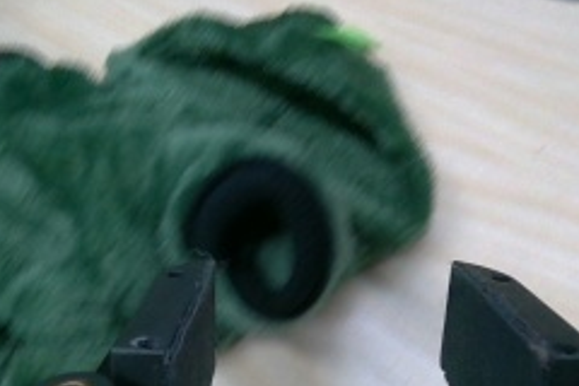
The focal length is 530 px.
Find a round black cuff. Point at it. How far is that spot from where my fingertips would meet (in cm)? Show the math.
Where the fingertips would meet: pixel (320, 290), depth ≈ 11.2 cm
Round black cuff: pixel (271, 235), depth ≈ 14.8 cm
Forward = object depth - fingertip depth = 14.8 - 11.2 = 3.6 cm
Right of the fingertips ≈ -1.1 cm
Down from the fingertips ≈ -1.4 cm
Total distance = √(forward² + right² + down²) = √(3.6² + (-1.1)² + (-1.4)²) = 4.0 cm
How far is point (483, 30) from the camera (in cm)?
25.3
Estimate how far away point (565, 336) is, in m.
0.073
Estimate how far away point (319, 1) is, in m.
0.275
